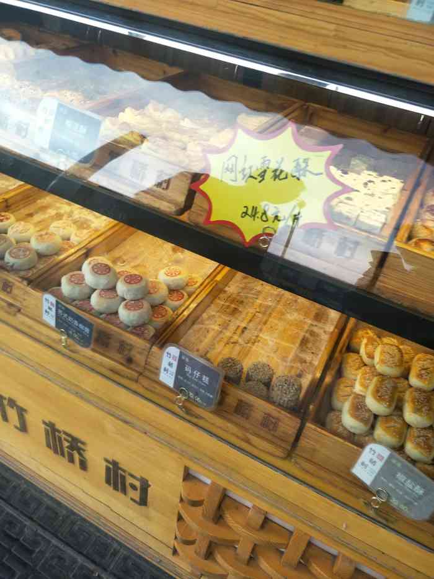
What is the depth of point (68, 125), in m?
0.577
